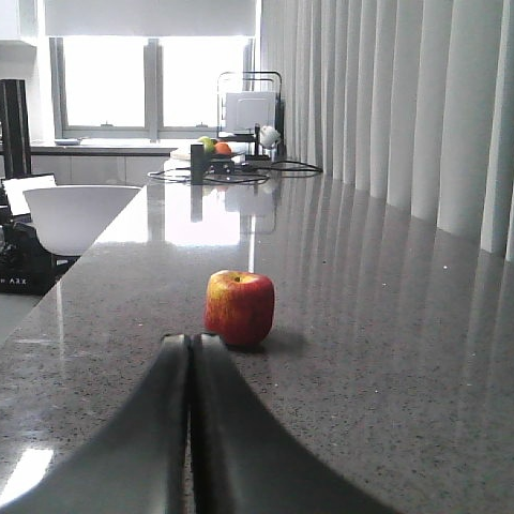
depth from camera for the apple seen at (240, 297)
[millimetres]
Roughly 485 mm from the viewpoint.

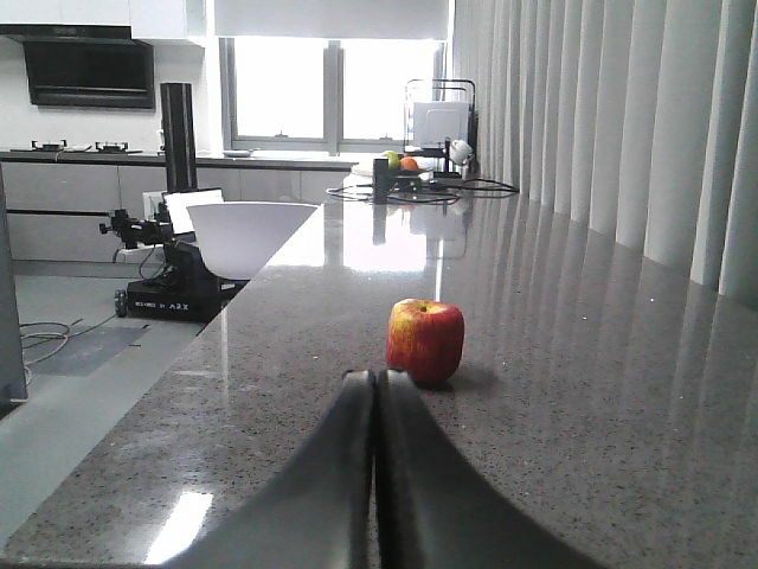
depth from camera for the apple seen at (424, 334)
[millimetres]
Roughly 485 mm from the viewpoint.

